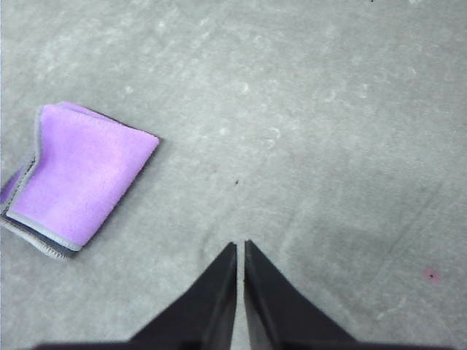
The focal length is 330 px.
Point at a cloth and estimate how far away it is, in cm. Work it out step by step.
Pixel: (76, 176)
Edge pixels: (40, 251), (104, 116)
Apparent size = sqrt((104 - 40)^2 + (251 - 116)^2) = 149 px
True size: about 13.6 cm
Distance from the camera = focal length * true size / apparent size = 330 * 13.6 / 149 = 30.1 cm
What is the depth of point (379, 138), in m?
0.275
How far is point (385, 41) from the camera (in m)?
0.316
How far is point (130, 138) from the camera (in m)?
0.304
